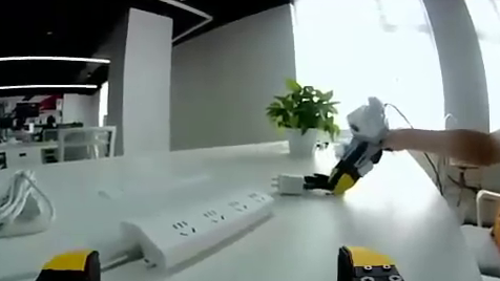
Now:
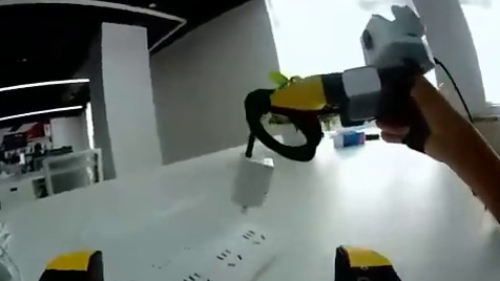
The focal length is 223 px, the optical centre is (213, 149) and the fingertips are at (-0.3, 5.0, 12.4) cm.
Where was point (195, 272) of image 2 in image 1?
[212, 209]
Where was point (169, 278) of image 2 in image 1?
[193, 210]
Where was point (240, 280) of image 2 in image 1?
[239, 225]
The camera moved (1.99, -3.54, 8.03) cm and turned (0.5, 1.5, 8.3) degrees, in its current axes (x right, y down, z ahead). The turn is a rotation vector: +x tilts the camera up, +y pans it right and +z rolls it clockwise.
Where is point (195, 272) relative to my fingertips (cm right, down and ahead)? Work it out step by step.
In image 1: (212, 209)
Lens distortion: too large to triangulate
Depth ≈ 17.6 cm
Right of the camera ≈ -1.6 cm
Down from the camera ≈ 11.0 cm
Offset = (right, down, depth) - fingertips = (-1.6, 11.0, 17.6) - (-0.3, 5.0, 12.4) = (-1.3, 6.0, 5.2) cm
Between the fingers? no
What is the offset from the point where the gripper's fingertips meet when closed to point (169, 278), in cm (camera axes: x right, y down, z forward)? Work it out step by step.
In image 1: (193, 210)
Lens distortion: too large to triangulate
Depth ≈ 16.7 cm
Right of the camera ≈ -3.8 cm
Down from the camera ≈ 11.2 cm
Offset = (right, down, depth) - fingertips = (-3.8, 11.2, 16.7) - (-0.3, 5.0, 12.4) = (-3.5, 6.2, 4.3) cm
Between the fingers? no
